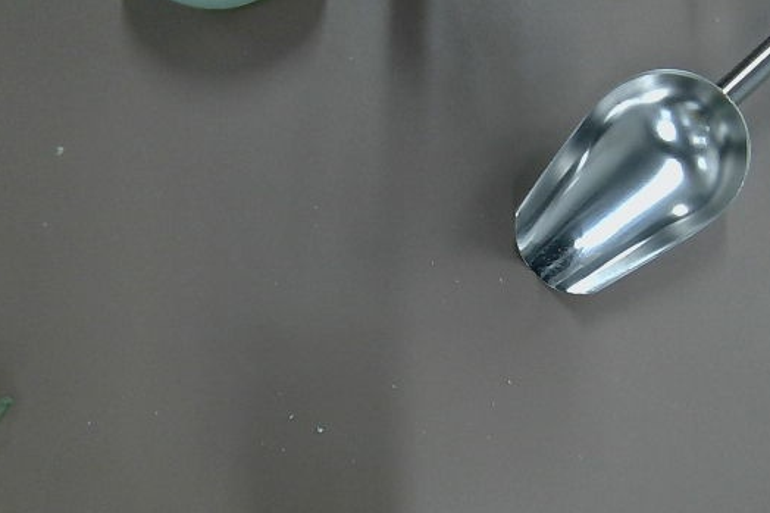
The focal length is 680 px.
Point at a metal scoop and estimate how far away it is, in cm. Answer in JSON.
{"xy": [647, 171], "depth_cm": 40.6}
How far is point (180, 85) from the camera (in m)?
0.443
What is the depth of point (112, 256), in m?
0.427
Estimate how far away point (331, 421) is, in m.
0.412
